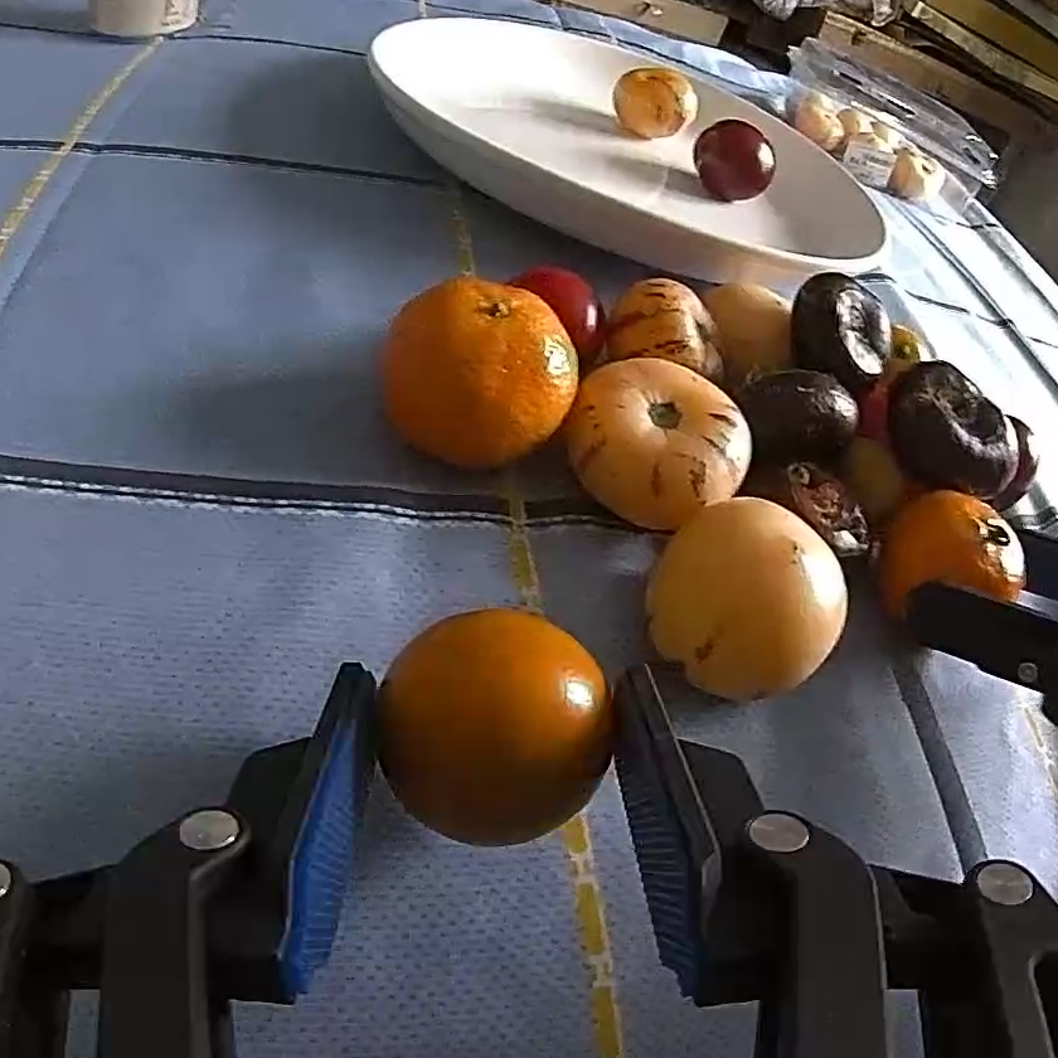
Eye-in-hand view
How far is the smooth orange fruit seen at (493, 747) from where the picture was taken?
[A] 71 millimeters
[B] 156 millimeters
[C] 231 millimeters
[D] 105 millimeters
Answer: [D] 105 millimeters
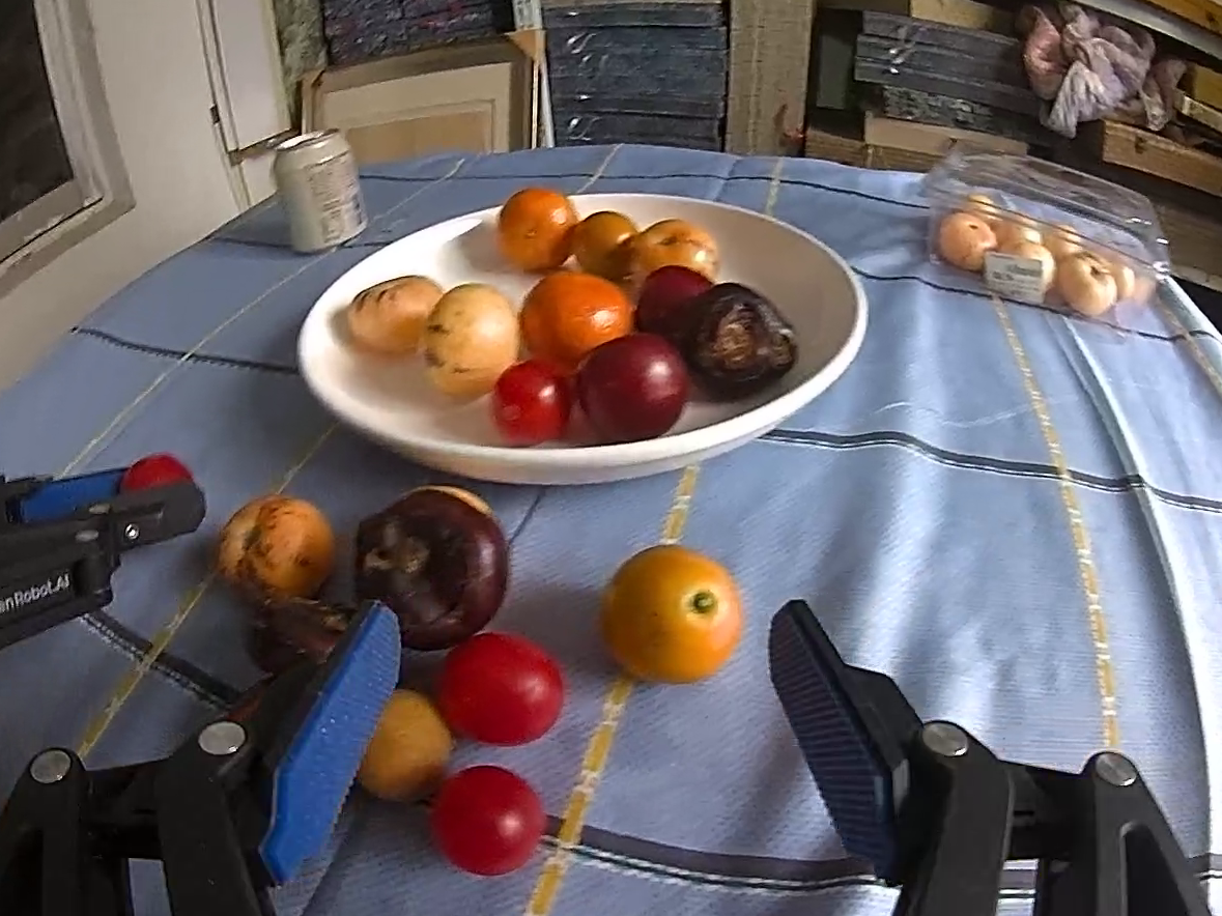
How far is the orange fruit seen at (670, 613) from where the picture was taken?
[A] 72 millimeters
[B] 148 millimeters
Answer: [B] 148 millimeters
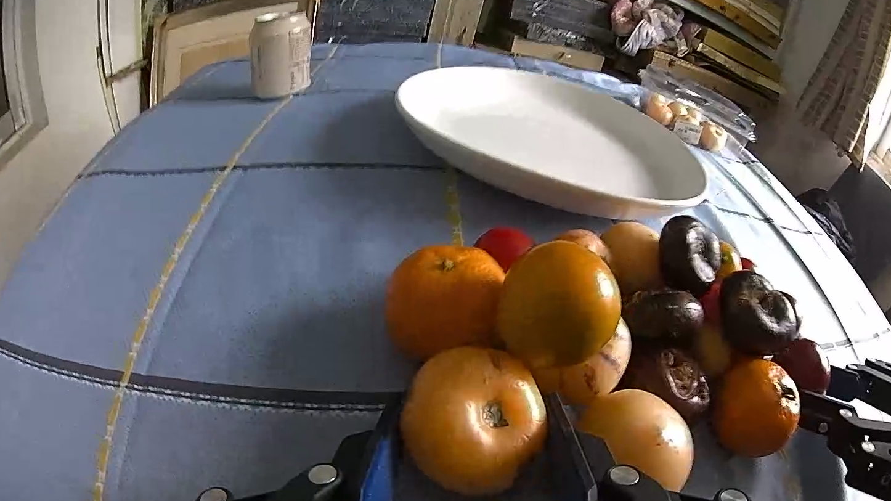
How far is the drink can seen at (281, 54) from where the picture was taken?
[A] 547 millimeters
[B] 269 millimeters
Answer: [B] 269 millimeters
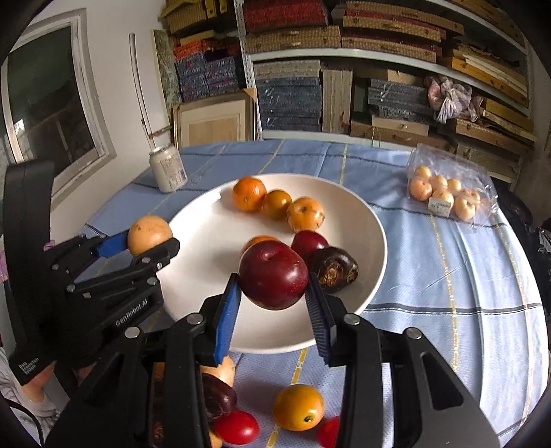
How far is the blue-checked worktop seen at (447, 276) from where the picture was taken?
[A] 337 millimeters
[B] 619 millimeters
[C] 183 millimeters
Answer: [C] 183 millimeters
